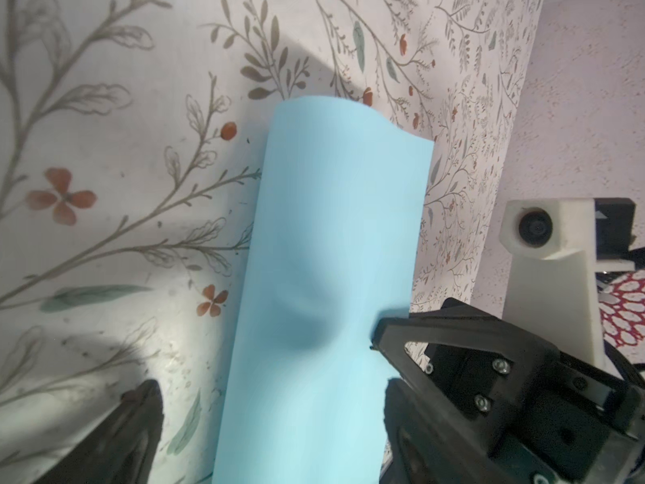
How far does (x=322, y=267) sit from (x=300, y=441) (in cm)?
7.4

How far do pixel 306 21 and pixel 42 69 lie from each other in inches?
4.06

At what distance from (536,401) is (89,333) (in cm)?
20.8

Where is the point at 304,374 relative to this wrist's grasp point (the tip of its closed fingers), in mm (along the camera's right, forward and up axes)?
(9, 22, -2)

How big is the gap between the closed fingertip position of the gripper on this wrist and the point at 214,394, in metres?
0.045

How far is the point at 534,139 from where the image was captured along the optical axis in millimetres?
625

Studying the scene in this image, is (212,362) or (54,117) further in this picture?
(212,362)

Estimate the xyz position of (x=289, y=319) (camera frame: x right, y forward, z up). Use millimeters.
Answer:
(-14, 110, -29)

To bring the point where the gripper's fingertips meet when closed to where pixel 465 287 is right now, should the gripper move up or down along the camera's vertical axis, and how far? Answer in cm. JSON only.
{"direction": "down", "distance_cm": 3.2}

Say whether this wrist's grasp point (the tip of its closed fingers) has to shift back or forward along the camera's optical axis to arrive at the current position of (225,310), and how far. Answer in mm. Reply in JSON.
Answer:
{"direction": "forward", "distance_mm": 22}

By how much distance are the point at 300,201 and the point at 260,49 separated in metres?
0.059

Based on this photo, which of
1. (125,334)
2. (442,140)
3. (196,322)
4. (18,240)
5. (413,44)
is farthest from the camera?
(442,140)

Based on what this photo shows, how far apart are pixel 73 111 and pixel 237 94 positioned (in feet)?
0.178

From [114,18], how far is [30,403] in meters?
0.105

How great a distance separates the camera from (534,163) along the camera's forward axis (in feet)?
2.059

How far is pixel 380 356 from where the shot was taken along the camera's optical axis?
0.482 ft

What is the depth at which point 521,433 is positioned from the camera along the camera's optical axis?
0.531 ft

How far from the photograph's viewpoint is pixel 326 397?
0.124m

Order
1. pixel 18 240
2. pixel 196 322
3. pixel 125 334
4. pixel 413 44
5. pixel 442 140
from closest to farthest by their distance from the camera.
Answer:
pixel 18 240, pixel 125 334, pixel 196 322, pixel 413 44, pixel 442 140

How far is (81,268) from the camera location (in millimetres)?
69

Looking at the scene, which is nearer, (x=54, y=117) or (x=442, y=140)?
(x=54, y=117)

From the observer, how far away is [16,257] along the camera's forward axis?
2.23 inches

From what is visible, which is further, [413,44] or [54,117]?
[413,44]

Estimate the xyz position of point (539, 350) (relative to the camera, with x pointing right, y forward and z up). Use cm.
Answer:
(10.4, 15.4, -5.0)

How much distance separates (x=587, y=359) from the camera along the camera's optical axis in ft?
0.536

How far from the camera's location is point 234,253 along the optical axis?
0.370ft

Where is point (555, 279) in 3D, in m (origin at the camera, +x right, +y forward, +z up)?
(0.125, 0.173, -0.019)
